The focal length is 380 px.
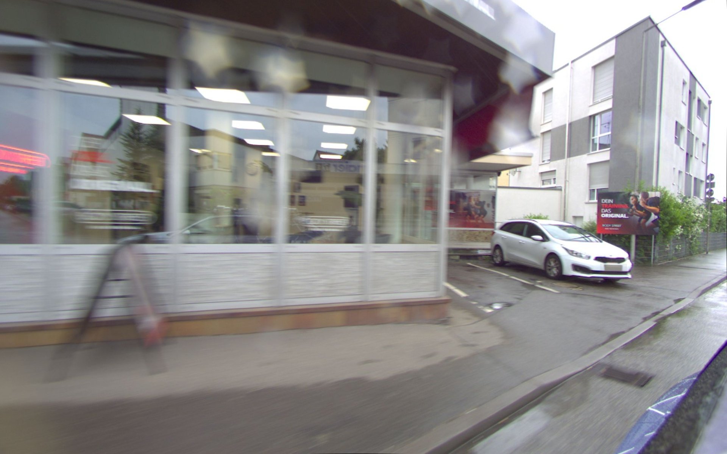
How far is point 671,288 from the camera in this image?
8409 millimetres

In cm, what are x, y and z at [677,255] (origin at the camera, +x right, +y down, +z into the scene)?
(1307, 131, 1540)

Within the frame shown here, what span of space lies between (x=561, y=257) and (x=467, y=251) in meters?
3.21

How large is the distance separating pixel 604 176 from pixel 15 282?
2581 centimetres

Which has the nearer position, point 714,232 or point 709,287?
point 709,287

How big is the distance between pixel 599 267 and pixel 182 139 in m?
8.83

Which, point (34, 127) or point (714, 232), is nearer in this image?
point (34, 127)

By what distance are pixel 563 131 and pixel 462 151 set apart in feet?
72.2

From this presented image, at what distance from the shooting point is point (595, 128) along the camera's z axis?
75.2 ft

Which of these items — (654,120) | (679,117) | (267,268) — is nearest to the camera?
(267,268)

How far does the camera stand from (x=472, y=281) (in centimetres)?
841

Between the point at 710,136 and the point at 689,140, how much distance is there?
8047mm

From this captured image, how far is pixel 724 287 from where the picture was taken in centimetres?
912

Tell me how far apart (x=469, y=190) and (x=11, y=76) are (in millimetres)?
14722

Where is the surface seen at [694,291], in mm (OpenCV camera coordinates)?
(7312, 1443, 8189)

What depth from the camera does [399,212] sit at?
22.3 feet

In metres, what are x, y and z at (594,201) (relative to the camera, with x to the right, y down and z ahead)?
(14.15, -1.20, 22.58)

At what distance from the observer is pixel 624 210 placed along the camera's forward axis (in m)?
13.6

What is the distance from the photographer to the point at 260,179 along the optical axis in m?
10.3

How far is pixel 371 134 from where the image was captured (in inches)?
184

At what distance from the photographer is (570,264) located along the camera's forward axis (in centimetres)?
883

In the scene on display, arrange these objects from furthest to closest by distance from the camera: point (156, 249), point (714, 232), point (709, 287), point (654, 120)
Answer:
1. point (714, 232)
2. point (654, 120)
3. point (709, 287)
4. point (156, 249)

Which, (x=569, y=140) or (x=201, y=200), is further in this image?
(x=569, y=140)
